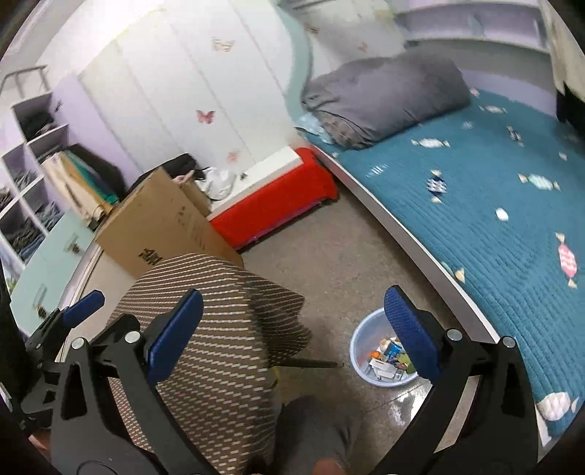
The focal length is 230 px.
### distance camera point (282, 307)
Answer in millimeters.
Looks like 531 mm.

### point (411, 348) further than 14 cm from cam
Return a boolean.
False

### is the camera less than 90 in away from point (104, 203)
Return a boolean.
True

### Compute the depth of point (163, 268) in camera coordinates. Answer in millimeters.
About 465 mm from the camera.

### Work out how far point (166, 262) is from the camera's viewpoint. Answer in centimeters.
Looks like 47.9 cm.

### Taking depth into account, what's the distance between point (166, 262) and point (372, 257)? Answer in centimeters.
The distance is about 92.5 cm.

